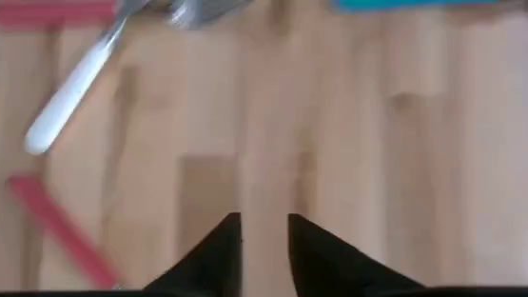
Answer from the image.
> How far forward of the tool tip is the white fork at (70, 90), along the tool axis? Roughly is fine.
12cm
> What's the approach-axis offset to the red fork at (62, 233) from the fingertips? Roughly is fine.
8cm
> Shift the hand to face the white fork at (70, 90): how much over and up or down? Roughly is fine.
Left: 12cm, then up: 3cm
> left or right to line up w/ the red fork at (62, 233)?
Left
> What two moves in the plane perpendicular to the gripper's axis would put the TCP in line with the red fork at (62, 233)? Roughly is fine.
Left: 13cm, then down: 5cm
